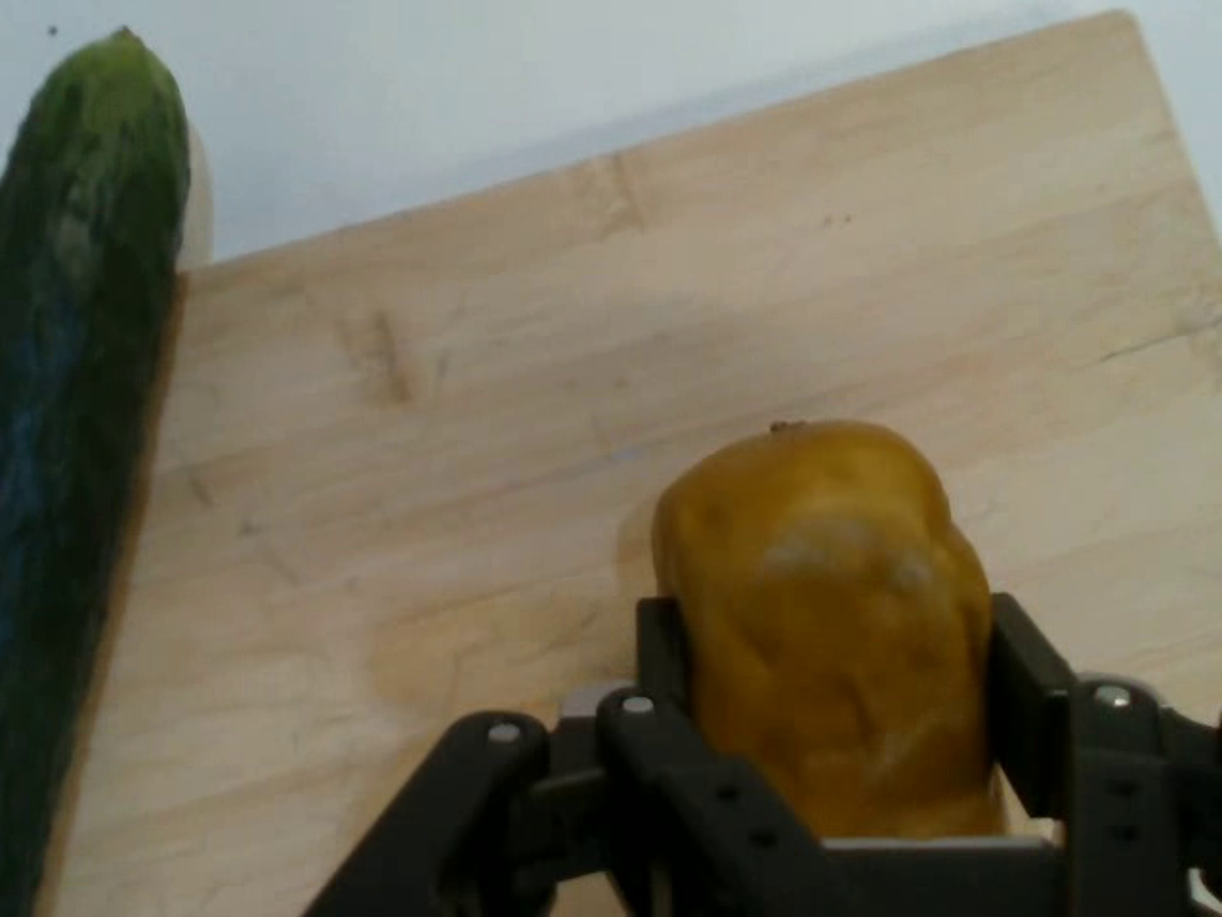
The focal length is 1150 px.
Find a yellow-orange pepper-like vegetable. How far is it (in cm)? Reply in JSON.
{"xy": [831, 610], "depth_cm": 15.8}
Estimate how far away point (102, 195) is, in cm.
24.0
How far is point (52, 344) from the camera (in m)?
0.23
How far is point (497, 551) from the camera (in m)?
0.24
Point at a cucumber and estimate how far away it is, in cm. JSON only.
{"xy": [79, 419], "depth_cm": 23.2}
